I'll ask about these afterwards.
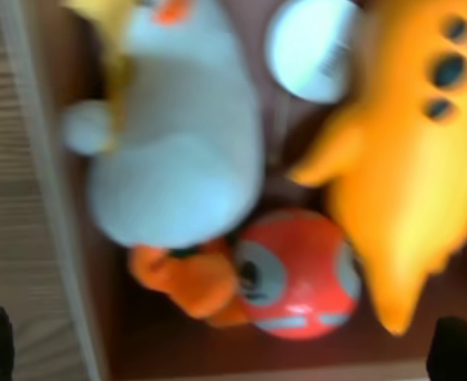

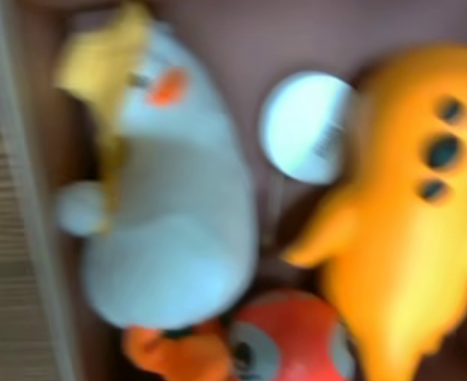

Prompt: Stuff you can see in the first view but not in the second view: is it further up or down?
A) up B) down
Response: B) down

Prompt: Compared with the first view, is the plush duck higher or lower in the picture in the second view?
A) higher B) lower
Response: B) lower

